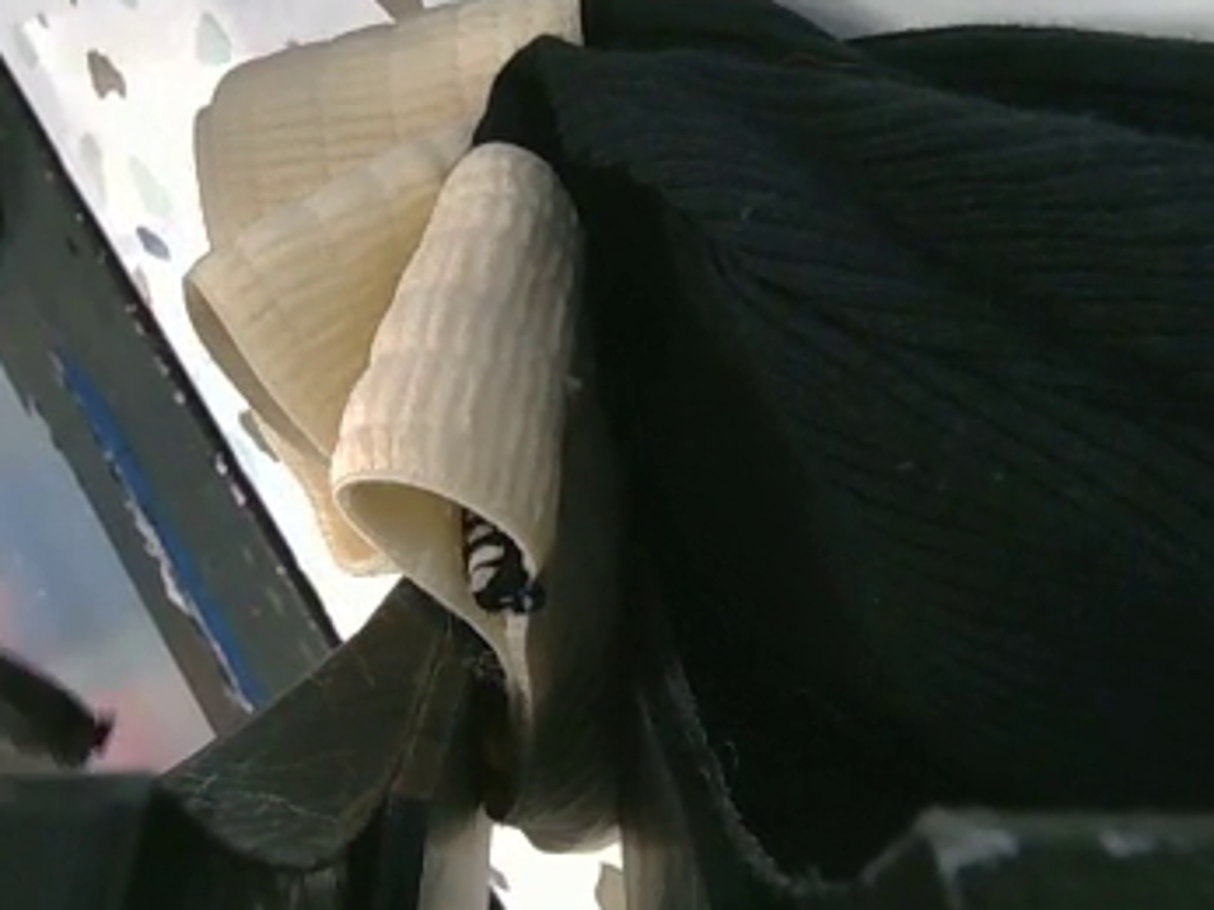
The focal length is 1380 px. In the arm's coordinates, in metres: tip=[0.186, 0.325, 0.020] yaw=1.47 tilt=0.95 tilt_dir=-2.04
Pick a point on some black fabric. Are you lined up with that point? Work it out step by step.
Black fabric: pixel (1128, 421)
Where the gripper would land if lowered vertically: (643, 498)
Error right in the image ≈ 0.060 m
Error up in the image ≈ 0.051 m
Image right, in the arm's axes = (cos(yaw), sin(yaw)) = (cos(1.47), sin(1.47)) = (0.101, 0.995)
Image up, in the arm's axes = (-sin(yaw), cos(yaw)) = (-0.995, 0.101)
Move = error right × image right + error up × image up = 0.060 × (0.101, 0.995) + 0.051 × (-0.995, 0.101) = (-0.045, 0.065) m
Target = tip + move = (0.186, 0.325) + (-0.045, 0.065) = (0.141, 0.390) m
Length of the move = √((-0.045)² + 0.065²) = 0.079 m
Lined up (within 0.02 m)? 0.079 ≥ 0.02, so no
